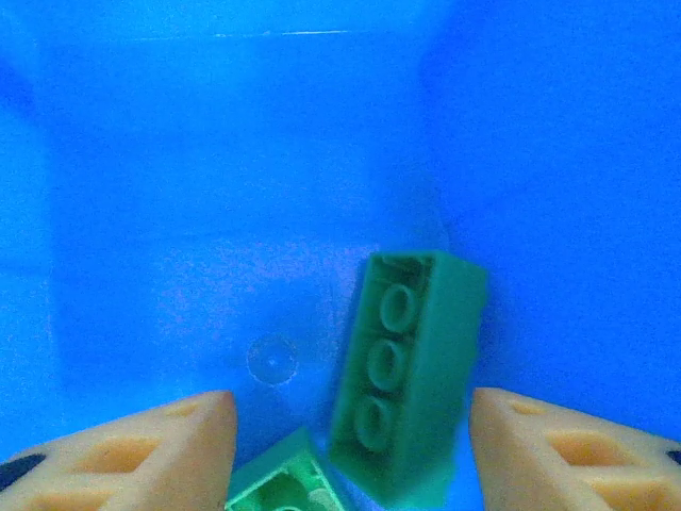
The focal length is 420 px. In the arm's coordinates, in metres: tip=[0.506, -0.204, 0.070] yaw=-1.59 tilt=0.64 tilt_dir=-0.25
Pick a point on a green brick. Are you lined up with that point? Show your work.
Green brick: pixel (410, 373)
Where the gripper would land, going straight down: (337, 396)
Offset right in the image ≈ 0.016 m
Offset up in the image ≈ 0.007 m
Image right, in the arm's axes = (cos(yaw), sin(yaw)) = (cos(-1.59), sin(-1.59)) = (-0.019, -1.000)
Image up, in the arm's axes = (-sin(yaw), cos(yaw)) = (1.000, -0.019)
Move = offset right × image right + offset up × image up = 0.016 × (-0.019, -1.000) + 0.007 × (1.000, -0.019) = (0.007, -0.016) m
New position = tip + move = (0.506, -0.204) + (0.007, -0.016) = (0.513, -0.220) m
Distance to move = √(0.007² + (-0.016)²) = 0.017 m
Lined up (within 0.02 m)? 0.017 < 0.02, so yes
